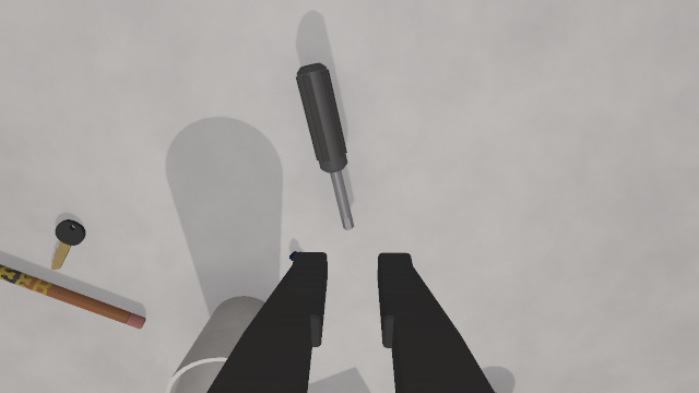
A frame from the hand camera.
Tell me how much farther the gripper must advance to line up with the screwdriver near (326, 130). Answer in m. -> Looks like 0.176 metres.
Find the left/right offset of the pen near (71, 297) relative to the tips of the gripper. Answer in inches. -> 8.7 inches to the left, approximately.
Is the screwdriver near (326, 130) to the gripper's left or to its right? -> My answer: left.
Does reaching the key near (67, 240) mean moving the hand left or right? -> The key near (67, 240)? left.
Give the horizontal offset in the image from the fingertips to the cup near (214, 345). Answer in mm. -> Maybe 92 millimetres to the left.
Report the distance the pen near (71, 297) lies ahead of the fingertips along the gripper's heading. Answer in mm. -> Still 172 millimetres.
